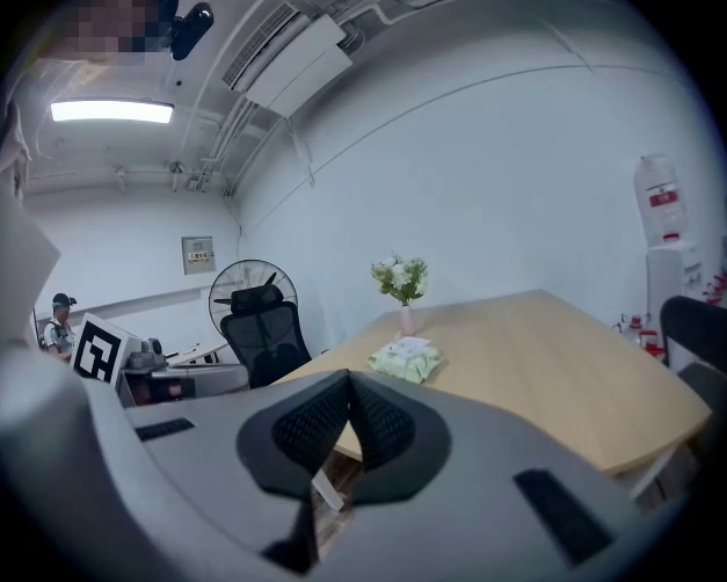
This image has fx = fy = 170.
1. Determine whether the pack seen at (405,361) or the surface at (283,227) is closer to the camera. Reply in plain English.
The closer one is the pack seen at (405,361).
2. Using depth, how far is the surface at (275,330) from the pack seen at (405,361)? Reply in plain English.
Roughly 94.2 cm in a straight line.
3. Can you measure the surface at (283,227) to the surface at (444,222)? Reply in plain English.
The distance is about 161.9 cm.
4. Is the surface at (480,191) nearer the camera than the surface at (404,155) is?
yes
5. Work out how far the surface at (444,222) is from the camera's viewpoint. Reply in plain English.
The depth is 96.9 cm.
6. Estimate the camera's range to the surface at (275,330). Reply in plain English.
Depth: 105.2 cm.
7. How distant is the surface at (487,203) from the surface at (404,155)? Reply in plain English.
Somewhere around 62.8 cm.
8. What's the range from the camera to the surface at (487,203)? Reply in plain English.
Close to 81.9 cm.
